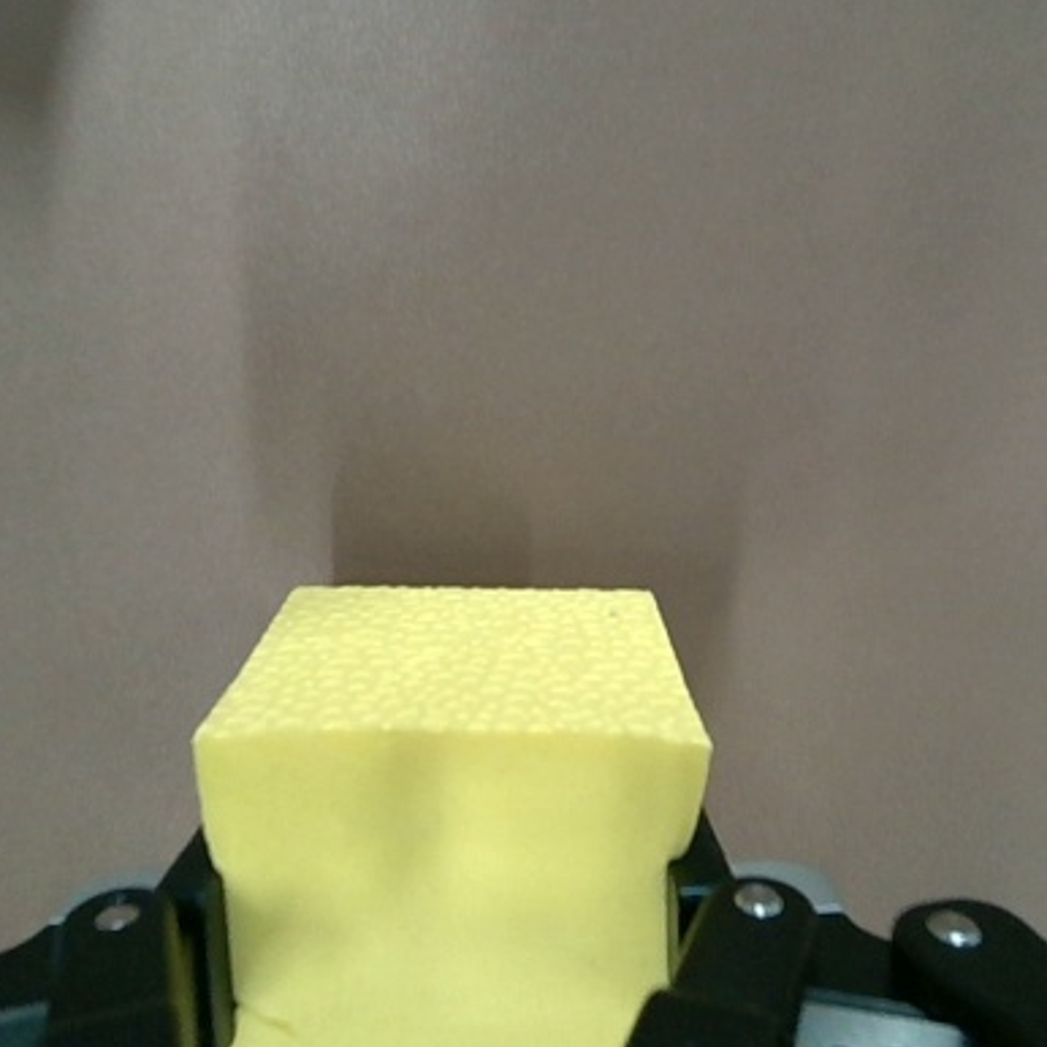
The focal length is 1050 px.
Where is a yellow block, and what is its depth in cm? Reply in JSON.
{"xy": [451, 777], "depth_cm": 11.5}
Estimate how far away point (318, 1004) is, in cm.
12.0
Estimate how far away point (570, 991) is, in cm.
12.0
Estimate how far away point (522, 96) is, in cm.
18.3
